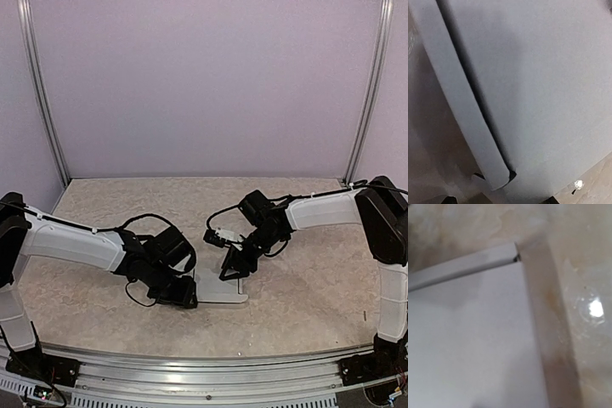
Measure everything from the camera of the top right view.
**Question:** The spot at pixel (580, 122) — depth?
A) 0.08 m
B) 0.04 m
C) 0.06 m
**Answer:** A) 0.08 m

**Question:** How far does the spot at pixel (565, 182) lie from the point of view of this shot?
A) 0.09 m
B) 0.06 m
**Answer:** A) 0.09 m

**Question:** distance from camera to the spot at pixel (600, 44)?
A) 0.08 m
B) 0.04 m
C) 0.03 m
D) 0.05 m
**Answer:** A) 0.08 m

